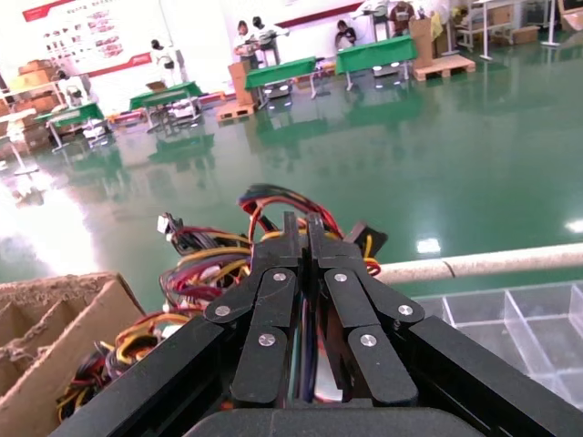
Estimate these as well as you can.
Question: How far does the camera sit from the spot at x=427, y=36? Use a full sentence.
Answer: From the viewpoint of this photo, the spot at x=427, y=36 is 19.8 feet away.

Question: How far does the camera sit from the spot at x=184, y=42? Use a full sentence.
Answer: From the viewpoint of this photo, the spot at x=184, y=42 is 21.8 feet away.

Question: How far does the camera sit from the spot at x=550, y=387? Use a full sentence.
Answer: From the viewpoint of this photo, the spot at x=550, y=387 is 1.3 feet away.

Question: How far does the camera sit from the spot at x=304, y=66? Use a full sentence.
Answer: From the viewpoint of this photo, the spot at x=304, y=66 is 20.5 feet away.

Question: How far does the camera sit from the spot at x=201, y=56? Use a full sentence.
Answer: From the viewpoint of this photo, the spot at x=201, y=56 is 22.1 feet away.

